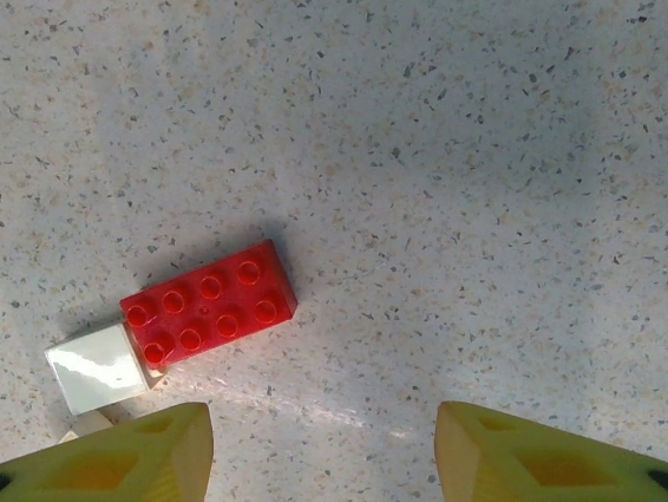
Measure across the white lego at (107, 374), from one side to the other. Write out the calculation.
Actual size ≈ 3.2 cm
Edge pixels: (90, 332), (119, 401)
Apparent size = √((119 − 90)² + (401 − 332)²) = 75 px
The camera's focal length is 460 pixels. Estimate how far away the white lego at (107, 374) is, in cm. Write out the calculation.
Distance = focal length × actual size / apparent size = 460 × 3.2 / 75 = 19.6 cm
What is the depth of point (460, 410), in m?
0.083
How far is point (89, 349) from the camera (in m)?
0.192
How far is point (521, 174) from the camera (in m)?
0.183
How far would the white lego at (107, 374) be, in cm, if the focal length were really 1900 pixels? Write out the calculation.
Distance = focal length × actual size / apparent size = 1900 × 3.2 / 75 = 81.1 cm
